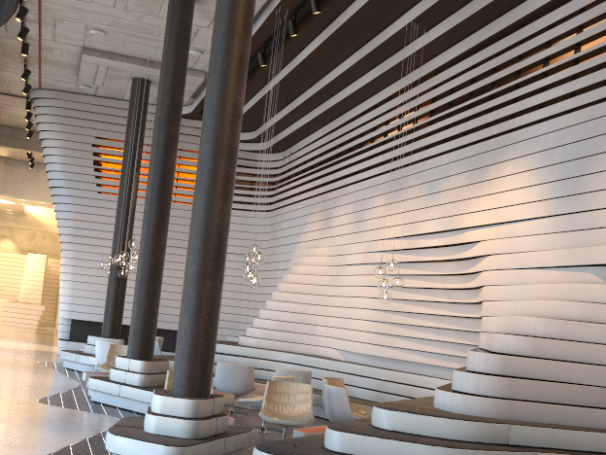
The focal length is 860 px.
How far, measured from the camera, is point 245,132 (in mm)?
20694

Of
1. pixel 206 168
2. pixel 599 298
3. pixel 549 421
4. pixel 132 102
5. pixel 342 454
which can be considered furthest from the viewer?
pixel 132 102

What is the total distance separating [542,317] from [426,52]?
530 centimetres

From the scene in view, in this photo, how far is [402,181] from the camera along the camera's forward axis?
12702mm

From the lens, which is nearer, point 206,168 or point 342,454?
point 342,454

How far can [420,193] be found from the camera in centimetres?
1202

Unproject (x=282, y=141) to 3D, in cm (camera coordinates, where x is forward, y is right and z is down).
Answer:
(1945, -46, -191)

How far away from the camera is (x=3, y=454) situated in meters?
7.92

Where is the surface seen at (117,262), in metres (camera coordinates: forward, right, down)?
(13.68, -2.93, 0.55)

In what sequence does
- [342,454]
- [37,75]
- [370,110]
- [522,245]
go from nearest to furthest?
[342,454], [522,245], [370,110], [37,75]

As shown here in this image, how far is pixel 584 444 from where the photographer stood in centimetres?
670

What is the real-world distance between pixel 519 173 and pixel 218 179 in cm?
345

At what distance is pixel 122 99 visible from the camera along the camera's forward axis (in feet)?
67.5

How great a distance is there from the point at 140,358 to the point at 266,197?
30.5 ft

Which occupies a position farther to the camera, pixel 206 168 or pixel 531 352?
pixel 206 168

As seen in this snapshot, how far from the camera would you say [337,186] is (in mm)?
15650

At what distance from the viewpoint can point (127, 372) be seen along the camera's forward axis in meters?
12.1

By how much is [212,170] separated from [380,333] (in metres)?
5.78

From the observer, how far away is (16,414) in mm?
10459

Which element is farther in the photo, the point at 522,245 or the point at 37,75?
the point at 37,75

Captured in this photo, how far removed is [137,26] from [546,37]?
7.89 metres

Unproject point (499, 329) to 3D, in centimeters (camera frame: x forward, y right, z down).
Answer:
(857, 200, 103)

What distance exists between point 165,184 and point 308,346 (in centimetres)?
435
